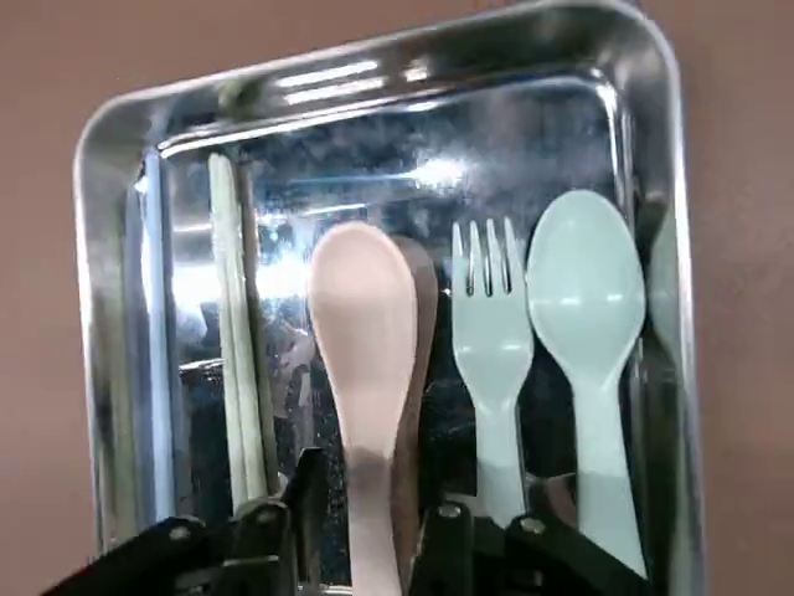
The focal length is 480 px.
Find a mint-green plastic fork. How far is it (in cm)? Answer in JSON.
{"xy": [491, 329], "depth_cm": 15.1}
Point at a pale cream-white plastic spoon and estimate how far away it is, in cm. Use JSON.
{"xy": [362, 292], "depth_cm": 13.6}
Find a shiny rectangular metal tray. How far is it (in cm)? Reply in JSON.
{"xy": [480, 117], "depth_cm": 15.6}
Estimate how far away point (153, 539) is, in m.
0.099
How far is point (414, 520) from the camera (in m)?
0.147
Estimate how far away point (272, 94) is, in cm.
16.8
